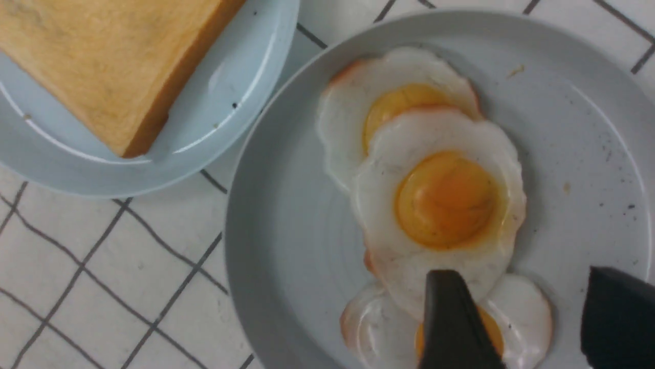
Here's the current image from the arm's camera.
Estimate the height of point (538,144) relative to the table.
0.0cm
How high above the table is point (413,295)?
1.9cm
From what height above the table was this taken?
20.8cm
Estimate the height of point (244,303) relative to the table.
1.7cm
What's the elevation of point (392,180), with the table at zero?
2.1cm
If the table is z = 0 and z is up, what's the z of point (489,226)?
1.6cm
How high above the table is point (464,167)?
1.9cm
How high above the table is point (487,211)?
1.9cm
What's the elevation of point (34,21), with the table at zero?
1.7cm
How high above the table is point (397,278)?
2.0cm
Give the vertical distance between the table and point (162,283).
0.0cm
